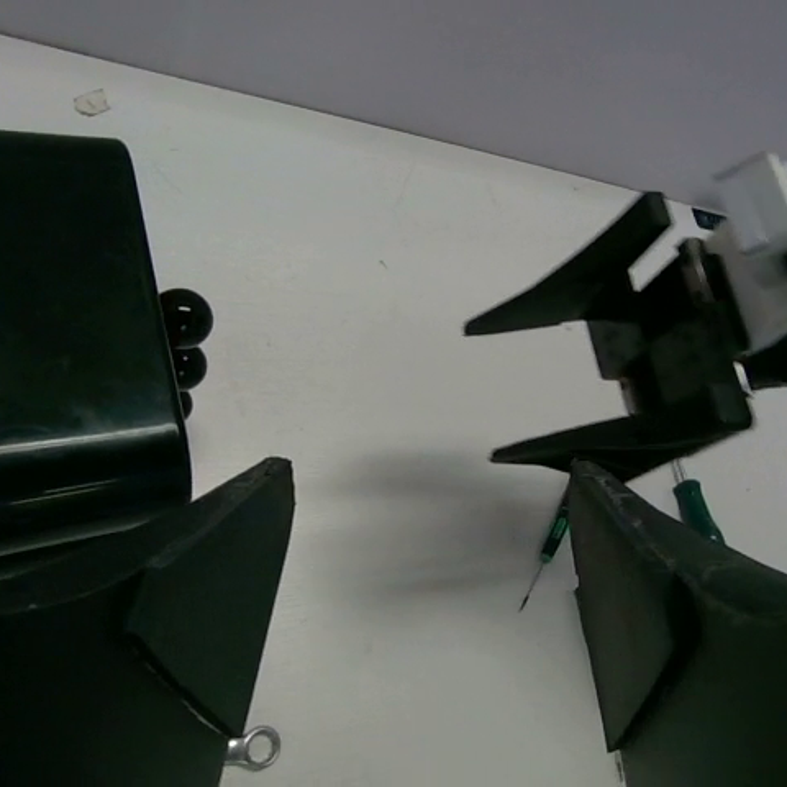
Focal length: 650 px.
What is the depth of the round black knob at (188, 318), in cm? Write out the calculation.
Real size ≈ 2.9 cm
Endpoints: (182, 289), (194, 346)
Size in the image = √((194 - 182)² + (346 - 289)²) = 58 px
Depth = focal length · real size / size in the image = 650 · 2.9 / 58 = 32.5 cm
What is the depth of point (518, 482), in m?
0.564
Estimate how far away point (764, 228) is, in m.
0.241
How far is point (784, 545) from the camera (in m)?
0.691
